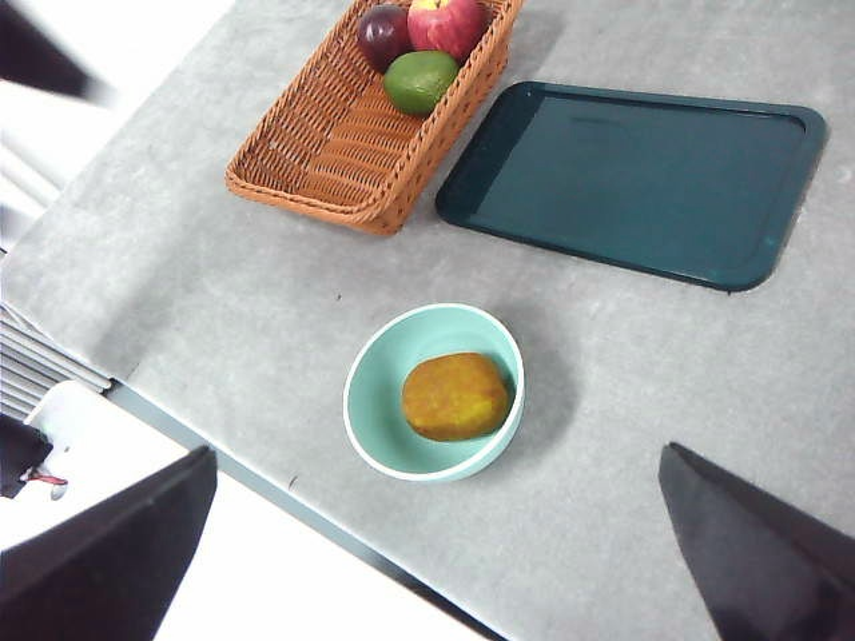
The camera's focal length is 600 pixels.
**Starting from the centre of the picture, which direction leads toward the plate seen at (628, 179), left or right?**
right

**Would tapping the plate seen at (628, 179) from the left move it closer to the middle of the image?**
no

